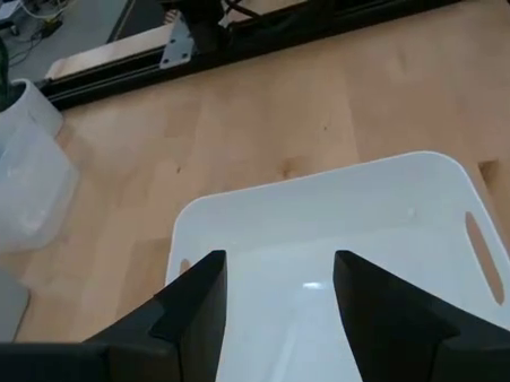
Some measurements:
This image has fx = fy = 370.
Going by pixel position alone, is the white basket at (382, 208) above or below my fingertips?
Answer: above
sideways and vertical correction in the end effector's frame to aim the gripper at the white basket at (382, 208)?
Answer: right 9.3 centimetres; down 4.0 centimetres
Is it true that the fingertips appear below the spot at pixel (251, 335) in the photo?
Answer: no
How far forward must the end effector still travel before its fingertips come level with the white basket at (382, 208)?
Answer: ~16.4 centimetres
